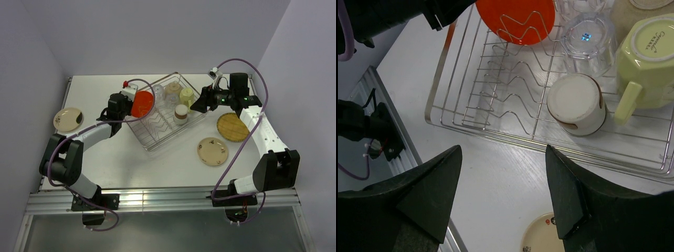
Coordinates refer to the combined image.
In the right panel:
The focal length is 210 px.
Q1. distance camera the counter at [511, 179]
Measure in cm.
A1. 39.9 centimetres.

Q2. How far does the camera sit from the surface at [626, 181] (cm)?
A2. 30.8 centimetres.

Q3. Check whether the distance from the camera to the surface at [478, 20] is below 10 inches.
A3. No.

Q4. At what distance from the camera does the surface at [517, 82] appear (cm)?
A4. 42.9 centimetres.

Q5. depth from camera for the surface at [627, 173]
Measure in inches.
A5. 12.2 inches.

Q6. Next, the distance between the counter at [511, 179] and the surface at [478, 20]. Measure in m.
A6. 0.400 metres.

